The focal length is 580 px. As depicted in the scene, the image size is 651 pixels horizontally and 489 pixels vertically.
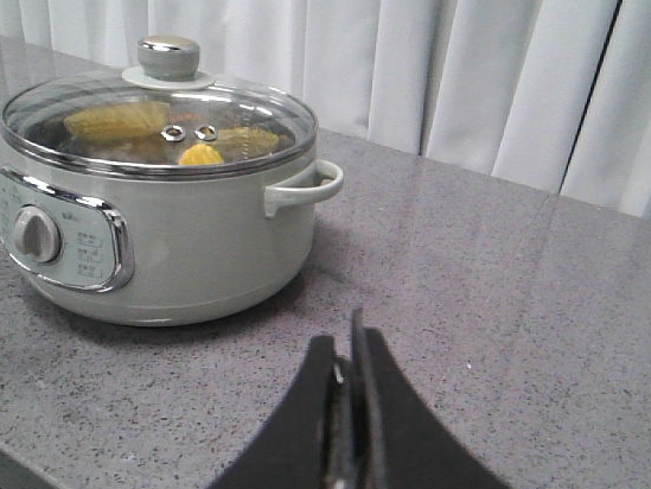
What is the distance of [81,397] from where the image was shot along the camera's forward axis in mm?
388

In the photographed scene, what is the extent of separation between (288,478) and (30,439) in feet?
1.130

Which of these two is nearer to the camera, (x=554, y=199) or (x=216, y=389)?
(x=216, y=389)

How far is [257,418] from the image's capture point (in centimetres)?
38.7

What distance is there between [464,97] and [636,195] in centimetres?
24.8

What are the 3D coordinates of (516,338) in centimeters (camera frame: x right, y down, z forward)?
(15.9, 7.8, 48.8)

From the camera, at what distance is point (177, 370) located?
1.366 feet

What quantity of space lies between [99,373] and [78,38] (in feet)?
2.913

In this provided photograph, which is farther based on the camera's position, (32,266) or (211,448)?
(32,266)

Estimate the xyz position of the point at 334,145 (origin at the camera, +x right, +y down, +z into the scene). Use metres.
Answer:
(0.014, -0.144, 0.842)

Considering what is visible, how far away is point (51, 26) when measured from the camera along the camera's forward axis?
1.115 meters

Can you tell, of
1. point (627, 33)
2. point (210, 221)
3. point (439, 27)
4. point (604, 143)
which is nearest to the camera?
point (210, 221)

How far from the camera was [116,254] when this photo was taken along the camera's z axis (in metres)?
0.384

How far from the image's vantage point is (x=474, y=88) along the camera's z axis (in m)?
0.769

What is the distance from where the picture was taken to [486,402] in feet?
1.378

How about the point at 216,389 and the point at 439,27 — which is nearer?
the point at 216,389

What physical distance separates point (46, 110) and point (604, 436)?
46.6cm

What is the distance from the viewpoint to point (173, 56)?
441 millimetres

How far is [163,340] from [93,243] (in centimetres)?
9.8

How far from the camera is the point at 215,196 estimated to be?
0.387 meters

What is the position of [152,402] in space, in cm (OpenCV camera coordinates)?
(-11.3, 10.3, 39.0)

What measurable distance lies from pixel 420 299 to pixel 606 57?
0.393m

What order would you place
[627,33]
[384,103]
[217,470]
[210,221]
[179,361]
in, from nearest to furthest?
[217,470]
[210,221]
[179,361]
[627,33]
[384,103]
